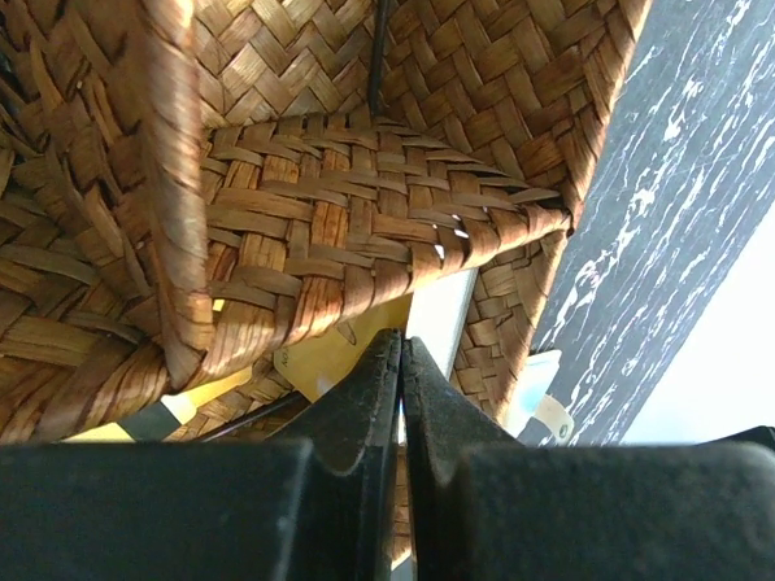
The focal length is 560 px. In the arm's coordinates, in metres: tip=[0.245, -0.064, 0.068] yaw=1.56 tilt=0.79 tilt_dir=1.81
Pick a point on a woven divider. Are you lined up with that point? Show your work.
Woven divider: pixel (11, 361)
Where the gripper would land, going straight down: (277, 249)
Error right in the picture ~ -0.074 m
Error up in the picture ~ 0.046 m (measured in the arm's xy plane; from this camera angle, the point appears below the landing spot)
Picture right, in the arm's axes = (cos(yaw), sin(yaw)) = (cos(1.56), sin(1.56)) = (0.011, 1.000)
Picture up, in the arm's axes = (-sin(yaw), cos(yaw)) = (-1.000, 0.011)
Move = error right * picture right + error up * picture up = -0.074 * (0.011, 1.000) + 0.046 * (-1.000, 0.011) = (-0.047, -0.073) m
New position = tip + move = (0.245, -0.064) + (-0.047, -0.073) = (0.198, -0.137) m
Length of the move = sqrt((-0.047)**2 + (-0.073)**2) = 0.087 m
Lined up (within 0.02 m)? 0.087 >= 0.02, so no
